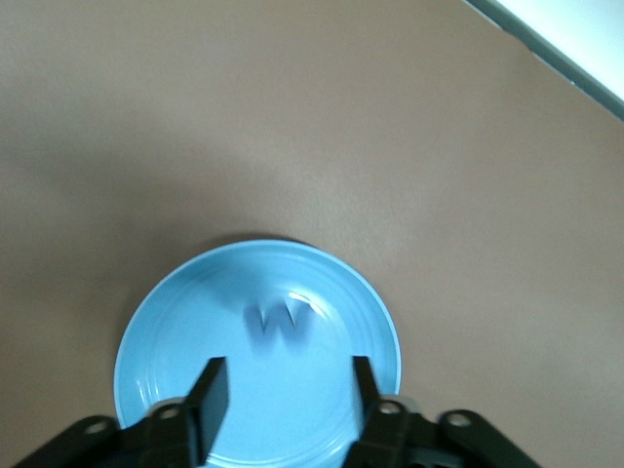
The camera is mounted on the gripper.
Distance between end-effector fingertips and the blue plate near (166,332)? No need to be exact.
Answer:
Approximately 13cm.
